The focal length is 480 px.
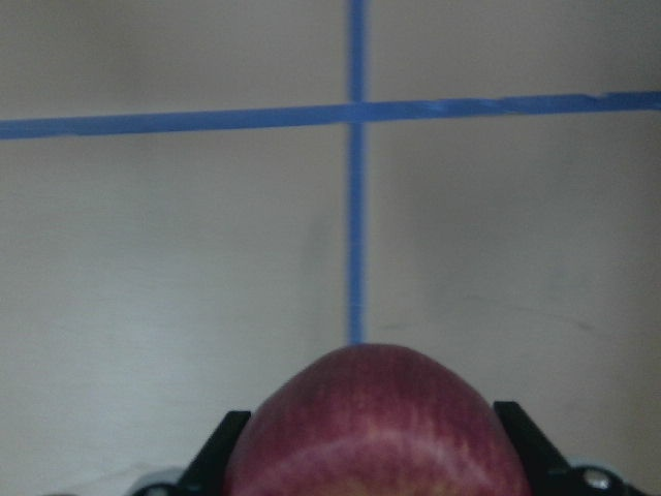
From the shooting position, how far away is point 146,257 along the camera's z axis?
0.263 m

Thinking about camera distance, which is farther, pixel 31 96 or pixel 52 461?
pixel 52 461

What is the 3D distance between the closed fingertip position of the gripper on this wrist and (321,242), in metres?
0.120

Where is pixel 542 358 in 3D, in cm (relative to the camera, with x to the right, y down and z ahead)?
(11.9, 6.2, 27.2)

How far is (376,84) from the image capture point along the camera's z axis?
0.251 meters

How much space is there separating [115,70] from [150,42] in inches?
0.92

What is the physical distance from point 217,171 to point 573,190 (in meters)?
0.192

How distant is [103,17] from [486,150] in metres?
0.211

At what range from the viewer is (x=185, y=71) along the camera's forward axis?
250 millimetres

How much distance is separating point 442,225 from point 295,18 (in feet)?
0.436

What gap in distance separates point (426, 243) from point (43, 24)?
0.230 meters

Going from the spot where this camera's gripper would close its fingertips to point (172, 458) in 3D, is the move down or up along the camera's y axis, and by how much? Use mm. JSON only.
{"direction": "down", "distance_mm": 65}

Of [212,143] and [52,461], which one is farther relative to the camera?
[52,461]

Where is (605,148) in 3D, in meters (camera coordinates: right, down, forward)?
(0.146, -0.053, 0.256)

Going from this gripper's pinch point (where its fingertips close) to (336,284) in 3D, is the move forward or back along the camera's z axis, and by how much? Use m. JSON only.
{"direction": "forward", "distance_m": 0.105}

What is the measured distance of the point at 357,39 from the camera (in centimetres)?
24.8

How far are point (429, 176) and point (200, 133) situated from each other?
12.3 cm

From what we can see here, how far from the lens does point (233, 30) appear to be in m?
0.247

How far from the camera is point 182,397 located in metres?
0.274

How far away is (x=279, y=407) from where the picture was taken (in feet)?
0.447

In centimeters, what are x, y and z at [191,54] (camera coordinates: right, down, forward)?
(-7.3, -10.0, 24.8)

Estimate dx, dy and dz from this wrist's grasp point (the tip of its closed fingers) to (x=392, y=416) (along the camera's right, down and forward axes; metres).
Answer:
(0.004, -0.014, -0.036)

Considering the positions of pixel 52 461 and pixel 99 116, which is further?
pixel 52 461

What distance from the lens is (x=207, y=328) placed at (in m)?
0.268

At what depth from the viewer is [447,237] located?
10.33 inches
